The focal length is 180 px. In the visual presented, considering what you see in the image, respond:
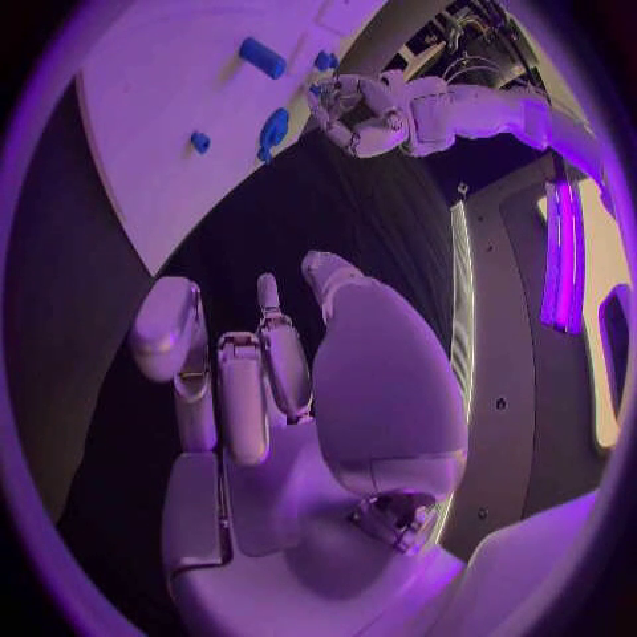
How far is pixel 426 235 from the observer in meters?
1.46

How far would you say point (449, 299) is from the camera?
1.73 m

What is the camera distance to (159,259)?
6.99 inches

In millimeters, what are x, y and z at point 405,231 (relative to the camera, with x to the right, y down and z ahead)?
(686, -524, 1200)

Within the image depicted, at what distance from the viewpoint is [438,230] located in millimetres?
1721

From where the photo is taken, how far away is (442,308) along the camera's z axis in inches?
61.44

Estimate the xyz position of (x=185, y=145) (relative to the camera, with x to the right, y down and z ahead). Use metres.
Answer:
(-0.118, -0.125, 0.107)

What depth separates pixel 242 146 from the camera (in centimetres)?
19.3

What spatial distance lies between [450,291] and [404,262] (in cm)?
118.6

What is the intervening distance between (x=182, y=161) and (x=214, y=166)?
62mm

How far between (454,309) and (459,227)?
119.5 cm

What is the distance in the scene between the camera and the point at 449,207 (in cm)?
224.1

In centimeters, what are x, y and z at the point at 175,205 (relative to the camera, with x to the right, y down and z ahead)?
(-15.8, -10.2, 15.1)

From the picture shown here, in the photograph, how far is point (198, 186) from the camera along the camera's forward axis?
6.70 inches

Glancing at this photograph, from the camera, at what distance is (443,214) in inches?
78.00
